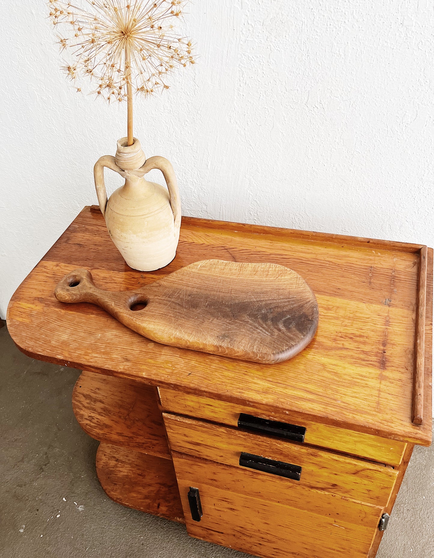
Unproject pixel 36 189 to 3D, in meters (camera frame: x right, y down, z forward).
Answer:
(-0.57, -0.28, 1.40)

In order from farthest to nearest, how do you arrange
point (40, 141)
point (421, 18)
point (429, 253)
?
1. point (40, 141)
2. point (429, 253)
3. point (421, 18)

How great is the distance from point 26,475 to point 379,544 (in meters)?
1.05

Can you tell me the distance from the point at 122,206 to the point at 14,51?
0.56 m

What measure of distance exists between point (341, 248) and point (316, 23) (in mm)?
471

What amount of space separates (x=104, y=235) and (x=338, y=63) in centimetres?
67

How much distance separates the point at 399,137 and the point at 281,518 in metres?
0.88

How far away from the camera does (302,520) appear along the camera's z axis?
0.98 m

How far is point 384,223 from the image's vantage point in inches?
43.8

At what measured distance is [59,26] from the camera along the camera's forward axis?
104cm

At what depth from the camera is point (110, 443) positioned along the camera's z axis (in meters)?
1.13

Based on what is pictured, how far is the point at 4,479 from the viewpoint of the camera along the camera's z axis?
1.42 metres

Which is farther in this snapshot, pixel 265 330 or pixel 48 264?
pixel 48 264

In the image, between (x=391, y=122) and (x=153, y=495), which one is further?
(x=153, y=495)

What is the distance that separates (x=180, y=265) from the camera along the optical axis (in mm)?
1036

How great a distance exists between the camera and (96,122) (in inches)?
46.3

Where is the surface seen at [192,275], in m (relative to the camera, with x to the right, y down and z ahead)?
(-0.05, -0.01, 0.96)

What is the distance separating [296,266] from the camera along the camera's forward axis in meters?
1.01

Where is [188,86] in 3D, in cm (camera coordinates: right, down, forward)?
(-7, -44, 103)

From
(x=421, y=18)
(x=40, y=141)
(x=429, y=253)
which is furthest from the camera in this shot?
(x=40, y=141)

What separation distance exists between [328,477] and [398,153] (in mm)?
695

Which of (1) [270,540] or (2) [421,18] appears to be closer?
(2) [421,18]

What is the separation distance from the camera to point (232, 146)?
109 cm
